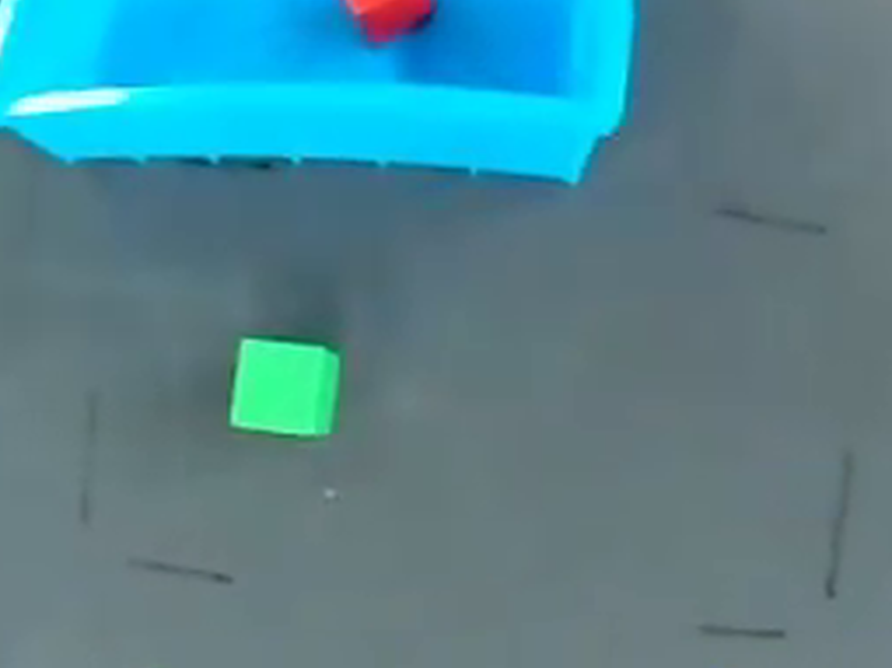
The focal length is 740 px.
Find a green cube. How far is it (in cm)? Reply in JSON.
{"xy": [285, 382], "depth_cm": 24.3}
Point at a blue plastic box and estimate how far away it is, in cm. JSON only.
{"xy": [169, 15], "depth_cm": 26.9}
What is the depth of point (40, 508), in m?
0.276
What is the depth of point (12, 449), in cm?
27.6
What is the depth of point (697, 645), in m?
0.268
